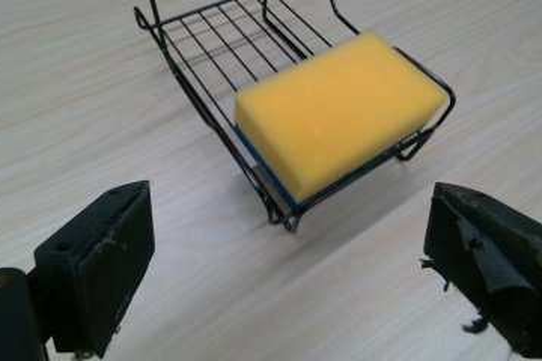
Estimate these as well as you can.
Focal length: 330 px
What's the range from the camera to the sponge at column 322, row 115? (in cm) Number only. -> 18.2
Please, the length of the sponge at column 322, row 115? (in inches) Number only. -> 4.4
